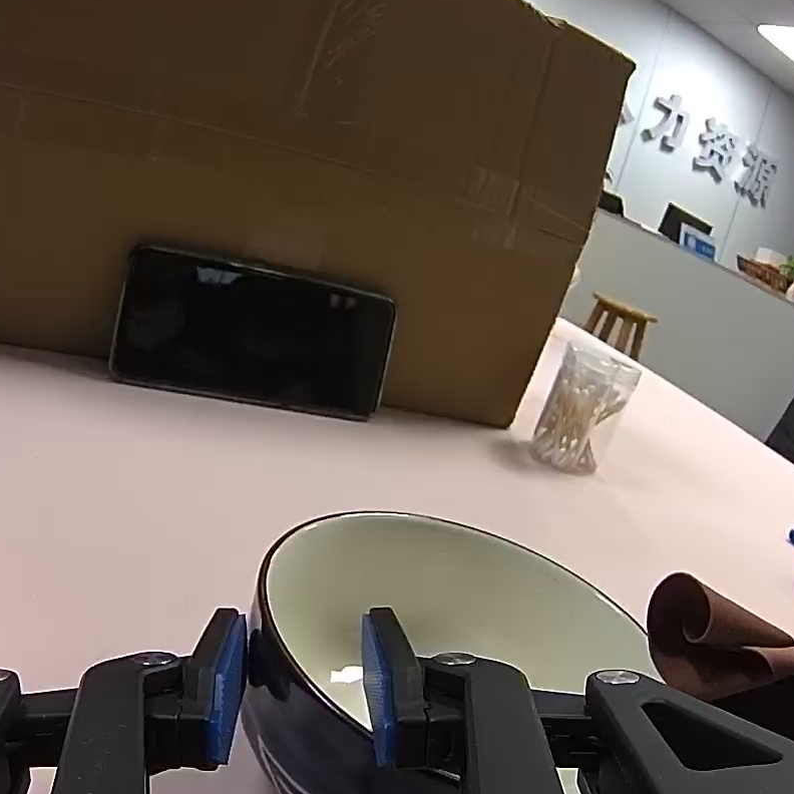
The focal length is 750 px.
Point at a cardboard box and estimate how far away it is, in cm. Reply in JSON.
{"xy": [173, 57], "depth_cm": 36.6}
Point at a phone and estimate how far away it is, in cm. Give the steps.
Location: (202, 325)
Edges: (119, 309), (388, 359)
Size in the image = sqrt((388 - 119)^2 + (359 - 309)^2) = 274 px
Real size ≈ 16.7 cm
Distance from the camera = focal length * real size / size in the image = 750 * 16.7 / 274 = 45.7 cm
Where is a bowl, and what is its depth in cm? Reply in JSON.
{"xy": [463, 591], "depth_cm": 20.6}
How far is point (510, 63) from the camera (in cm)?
42.0
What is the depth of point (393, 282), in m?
0.464
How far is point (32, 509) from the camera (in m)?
0.272
